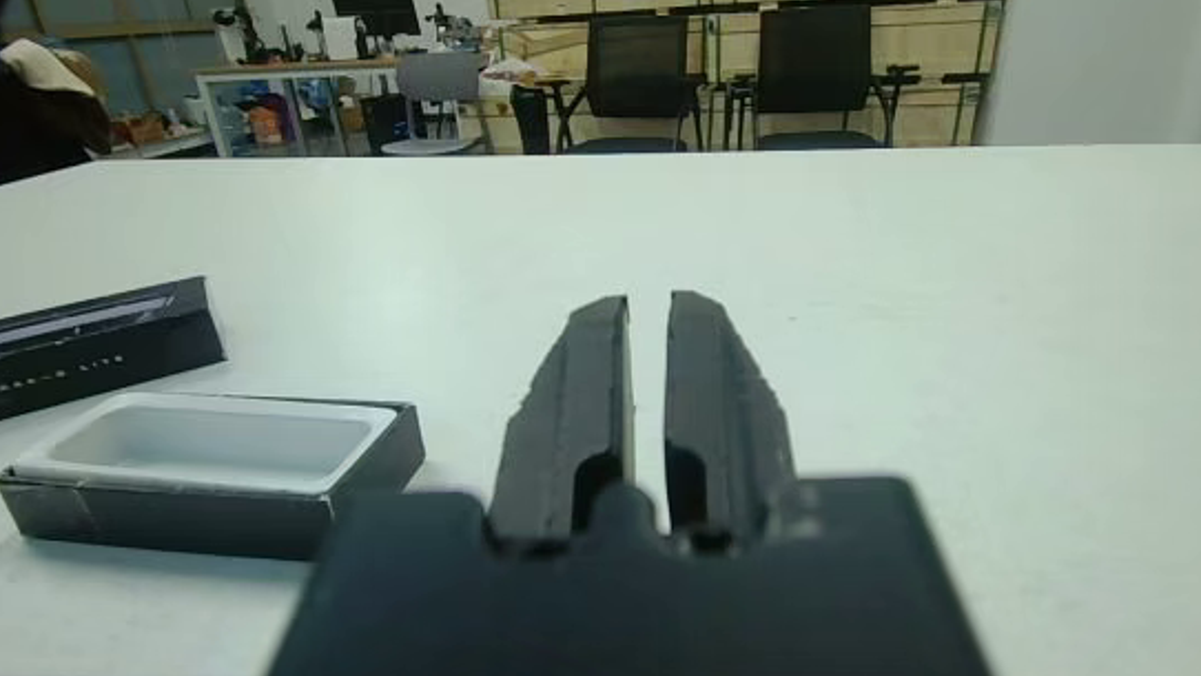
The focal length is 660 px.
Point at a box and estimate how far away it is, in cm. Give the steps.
Location: (220, 493)
Endpoints: (8, 468), (404, 483)
Span in the image = sqrt((404 - 8)^2 + (483 - 468)^2) = 396 px
Real span: about 10.6 cm
Distance = focal length * real span / span in the image = 660 * 10.6 / 396 = 17.7 cm
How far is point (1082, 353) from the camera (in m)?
0.255
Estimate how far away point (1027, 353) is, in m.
0.257
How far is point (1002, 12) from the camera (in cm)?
234.8
